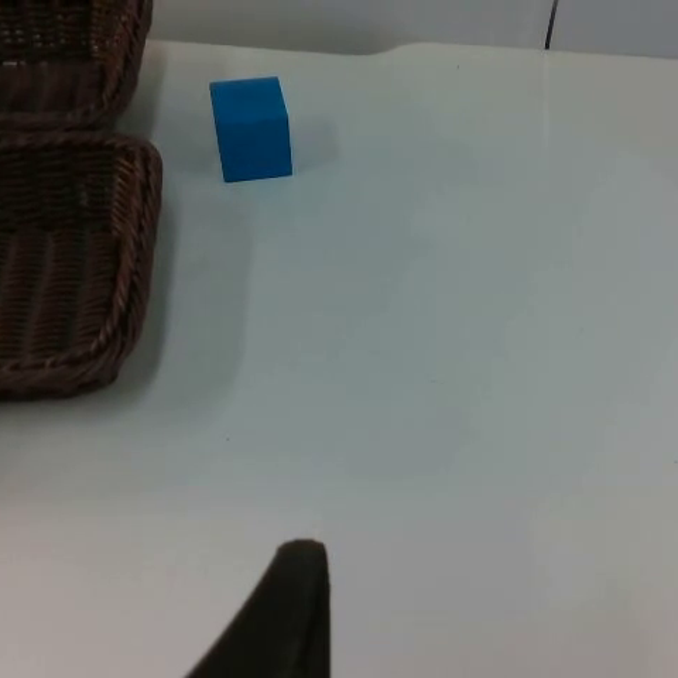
The width of the blue cube at pixel (253, 129) is 1.9 inches.
